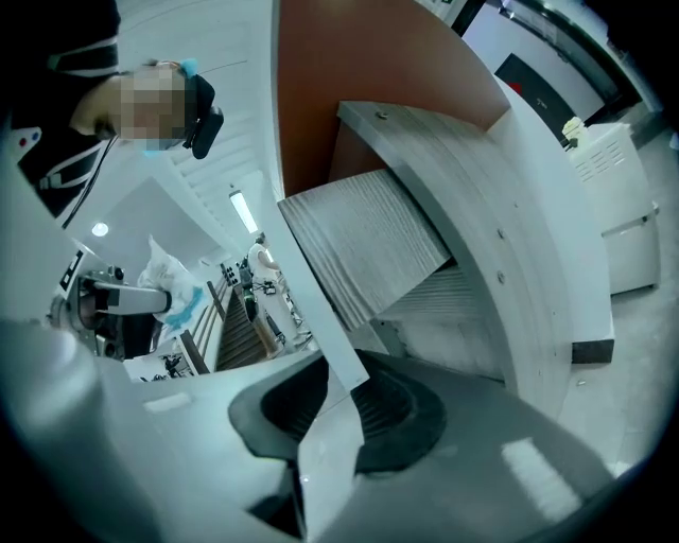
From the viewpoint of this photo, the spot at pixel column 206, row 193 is 195.3 cm away.
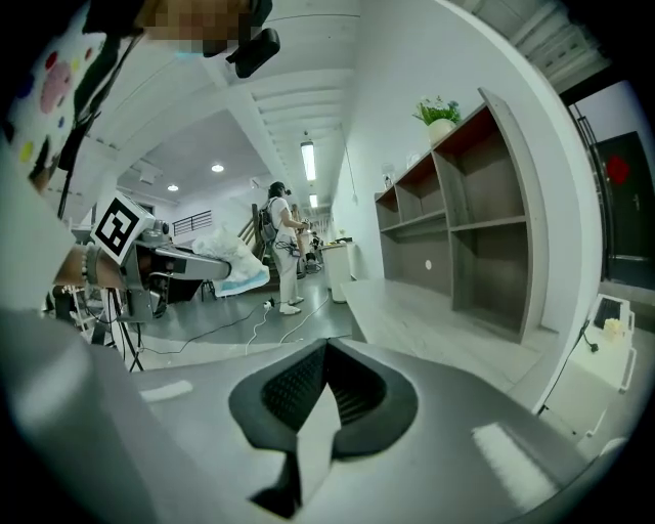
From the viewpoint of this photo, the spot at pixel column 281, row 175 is 309.2 cm away.
